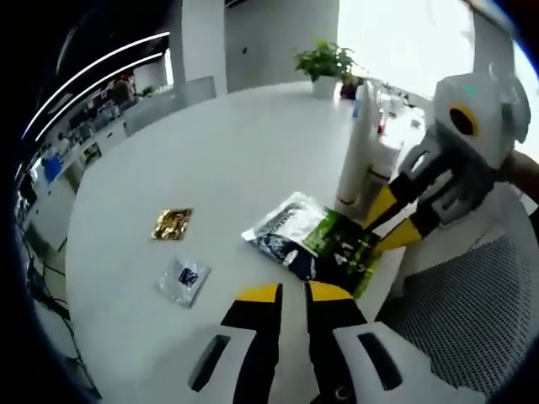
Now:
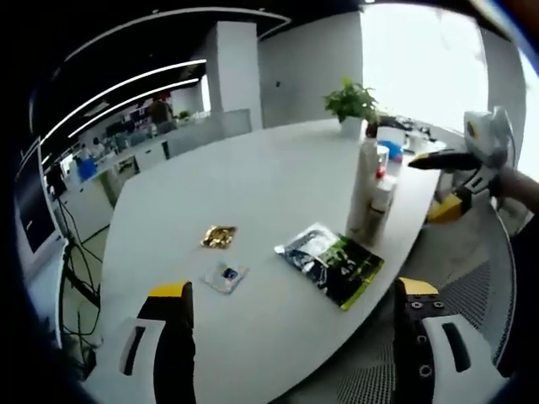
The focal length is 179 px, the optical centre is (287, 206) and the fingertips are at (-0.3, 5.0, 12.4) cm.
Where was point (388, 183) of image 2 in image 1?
[392, 140]
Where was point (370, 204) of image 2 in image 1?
[371, 167]
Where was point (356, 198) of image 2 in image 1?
[352, 159]
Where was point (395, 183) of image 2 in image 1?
[402, 140]
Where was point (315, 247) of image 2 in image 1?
[296, 227]
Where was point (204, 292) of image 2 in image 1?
[162, 305]
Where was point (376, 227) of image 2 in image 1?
[375, 197]
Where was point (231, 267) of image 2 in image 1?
[189, 266]
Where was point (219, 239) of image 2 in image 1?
[172, 227]
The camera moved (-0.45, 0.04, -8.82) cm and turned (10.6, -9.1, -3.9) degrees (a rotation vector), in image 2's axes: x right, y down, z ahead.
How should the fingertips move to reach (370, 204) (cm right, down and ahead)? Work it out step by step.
Match in image 1: (371, 167)
Lens distortion: small
With the camera's turn undone = (371, 167) rotated by (-10.6, 9.1, 3.9) degrees = (408, 206)
Parallax in x = 408 - 370 = 38 px
Pixels from centre = 408 - 287 = 121 px
Depth = (focal length × move right - pixels from centre × move ahead) / parallax = (179 × (-0.45) - 121 × (-8.82)) / 38 = (-80.55 - (-1067.22)) / 38 = 986.67 / 38 = 26.0 cm
Right of the camera ≈ 13.1 cm
Down from the camera ≈ -0.4 cm
From the fingertips = (right, down, depth) - fingertips = (13.1, -0.4, 26.0) - (-0.3, 5.0, 12.4) = (13.4, -5.4, 13.6) cm
Would the fingertips close on that exact spot? no
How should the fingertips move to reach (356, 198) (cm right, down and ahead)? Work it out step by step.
Match in image 1: (352, 159)
Lens distortion: small
With the camera's turn undone = (352, 159) rotated by (-10.6, 9.1, 3.9) degrees = (386, 197)
Parallax in x = 386 - 356 = 30 px
Pixels from centre = 386 - 287 = 99 px
Depth = (focal length × move right - pixels from centre × move ahead) / parallax = (179 × (-0.45) - 99 × (-8.82)) / 30 = (-80.55 - (-873.18)) / 30 = 792.63 / 30 = 26.4 cm
Right of the camera ≈ 10.7 cm
Down from the camera ≈ -1.3 cm
From the fingertips = (right, down, depth) - fingertips = (10.7, -1.3, 26.4) - (-0.3, 5.0, 12.4) = (11.0, -6.3, 14.0) cm
Would the fingertips close on that exact spot? no
